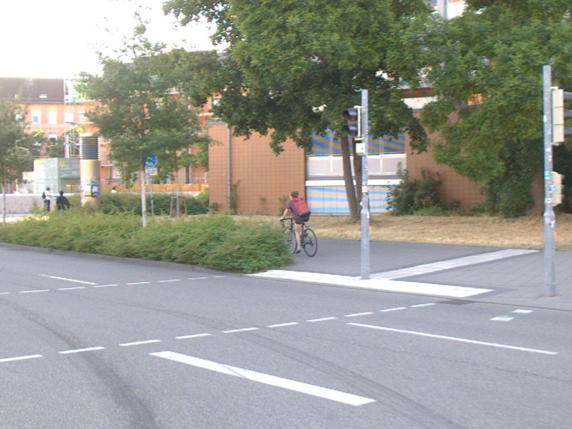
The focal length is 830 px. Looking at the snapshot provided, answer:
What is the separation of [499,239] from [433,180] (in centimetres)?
1739

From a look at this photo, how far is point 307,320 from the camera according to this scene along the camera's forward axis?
432 inches

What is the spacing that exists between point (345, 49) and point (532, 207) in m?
9.26

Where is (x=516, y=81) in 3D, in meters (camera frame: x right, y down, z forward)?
(5.72, -3.15, 20.25)

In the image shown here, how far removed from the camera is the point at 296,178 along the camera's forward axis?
141 feet

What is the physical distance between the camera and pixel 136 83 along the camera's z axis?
21.9 meters

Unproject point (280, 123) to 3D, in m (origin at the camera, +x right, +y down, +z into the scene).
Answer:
(-0.17, -3.00, 28.71)

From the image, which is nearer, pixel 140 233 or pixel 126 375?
pixel 126 375

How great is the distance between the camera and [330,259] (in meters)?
19.6

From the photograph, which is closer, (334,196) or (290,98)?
(290,98)

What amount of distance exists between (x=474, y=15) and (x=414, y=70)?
2.10 metres

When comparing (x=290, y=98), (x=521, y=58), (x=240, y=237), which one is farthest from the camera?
(x=290, y=98)

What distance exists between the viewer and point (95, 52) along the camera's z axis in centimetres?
2178

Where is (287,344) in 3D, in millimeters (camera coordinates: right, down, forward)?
(12, 1361, 9157)

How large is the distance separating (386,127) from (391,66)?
300 centimetres

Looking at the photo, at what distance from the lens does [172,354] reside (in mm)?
8580

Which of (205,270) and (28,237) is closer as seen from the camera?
(205,270)

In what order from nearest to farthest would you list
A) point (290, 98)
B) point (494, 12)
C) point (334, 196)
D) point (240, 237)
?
point (240, 237) → point (494, 12) → point (290, 98) → point (334, 196)

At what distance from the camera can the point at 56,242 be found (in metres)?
25.4

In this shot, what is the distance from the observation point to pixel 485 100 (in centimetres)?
2131

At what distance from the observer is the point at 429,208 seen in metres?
36.3

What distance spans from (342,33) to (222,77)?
645 centimetres

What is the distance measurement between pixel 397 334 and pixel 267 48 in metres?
13.2
